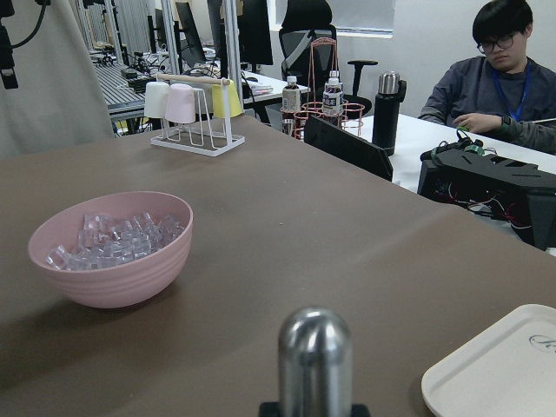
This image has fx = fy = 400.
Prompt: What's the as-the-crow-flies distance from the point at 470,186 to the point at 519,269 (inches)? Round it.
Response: 13 inches

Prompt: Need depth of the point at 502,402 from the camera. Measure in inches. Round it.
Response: 15 inches

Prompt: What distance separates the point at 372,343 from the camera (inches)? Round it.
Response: 18 inches

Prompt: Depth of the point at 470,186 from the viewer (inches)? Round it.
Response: 34 inches

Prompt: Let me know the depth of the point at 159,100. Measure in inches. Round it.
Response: 40 inches

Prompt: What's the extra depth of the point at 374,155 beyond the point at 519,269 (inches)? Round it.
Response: 13 inches

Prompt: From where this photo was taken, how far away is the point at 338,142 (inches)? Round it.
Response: 40 inches

